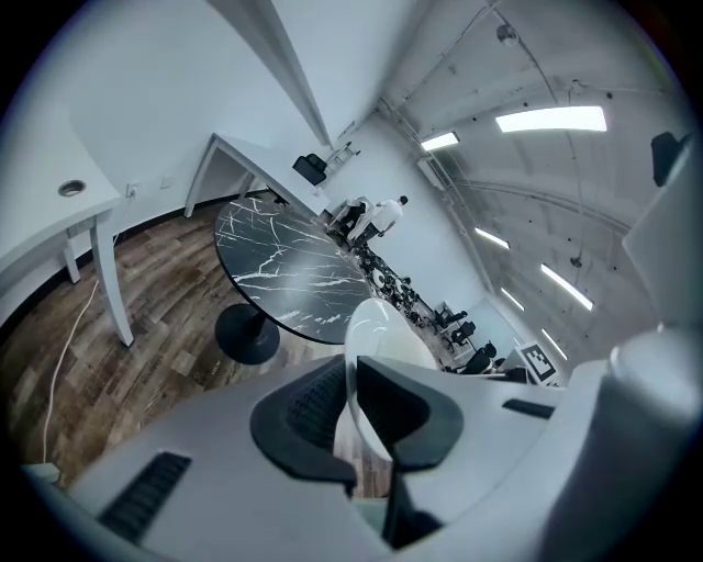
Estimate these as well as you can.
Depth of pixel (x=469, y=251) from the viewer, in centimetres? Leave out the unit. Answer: 511.4
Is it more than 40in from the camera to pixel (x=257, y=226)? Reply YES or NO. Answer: NO
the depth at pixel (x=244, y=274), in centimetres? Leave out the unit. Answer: 37.7
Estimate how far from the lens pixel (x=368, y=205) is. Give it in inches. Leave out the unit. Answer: 113.3
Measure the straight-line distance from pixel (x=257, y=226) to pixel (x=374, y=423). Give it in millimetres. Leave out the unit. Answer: 650
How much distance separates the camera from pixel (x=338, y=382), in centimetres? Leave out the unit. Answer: 9.4
